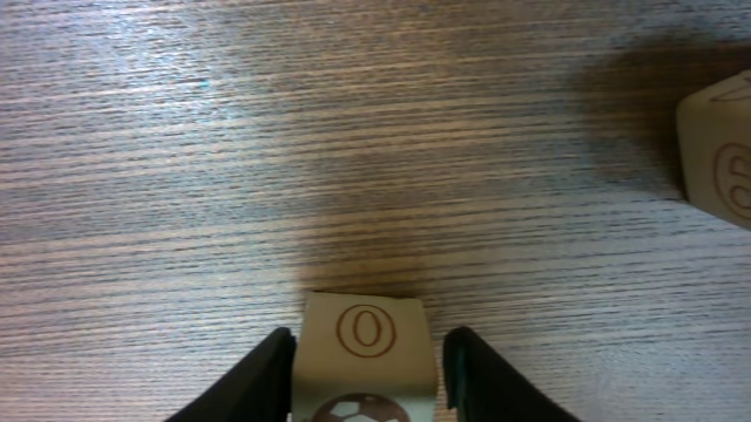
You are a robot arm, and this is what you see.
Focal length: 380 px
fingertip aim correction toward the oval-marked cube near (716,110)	Right by 0.071 meters / up by 0.057 meters
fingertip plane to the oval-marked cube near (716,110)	0.009 meters
